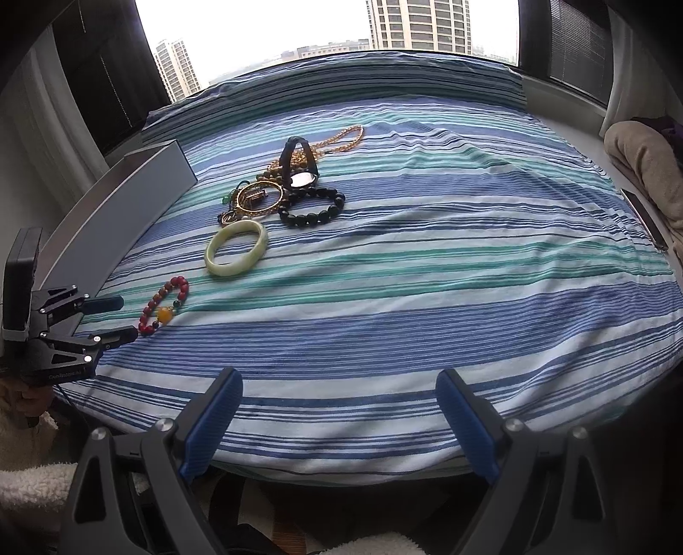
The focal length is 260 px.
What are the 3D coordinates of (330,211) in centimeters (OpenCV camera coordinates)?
(-0.8, -9.1, 27.6)

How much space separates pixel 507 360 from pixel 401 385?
0.086 meters

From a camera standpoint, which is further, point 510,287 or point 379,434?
point 510,287

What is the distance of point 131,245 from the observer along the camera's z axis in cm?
32.9

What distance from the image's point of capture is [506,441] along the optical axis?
0.201ft

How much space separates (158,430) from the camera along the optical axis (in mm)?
64

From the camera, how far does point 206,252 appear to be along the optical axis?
266 millimetres

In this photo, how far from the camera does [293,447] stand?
0.157 meters

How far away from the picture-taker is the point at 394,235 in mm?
251

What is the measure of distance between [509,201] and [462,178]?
0.069 metres

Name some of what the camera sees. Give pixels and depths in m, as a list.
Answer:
- striped sheet (427,278): 0.218 m

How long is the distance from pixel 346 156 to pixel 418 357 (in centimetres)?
31.1

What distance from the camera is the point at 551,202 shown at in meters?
0.253

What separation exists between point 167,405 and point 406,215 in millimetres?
298

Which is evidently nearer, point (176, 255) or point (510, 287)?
point (510, 287)

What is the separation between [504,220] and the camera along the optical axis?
0.243 metres

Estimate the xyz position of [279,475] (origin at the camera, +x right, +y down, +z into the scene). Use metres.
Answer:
(-0.042, 0.131, 0.154)

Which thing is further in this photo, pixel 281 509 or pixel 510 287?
pixel 281 509
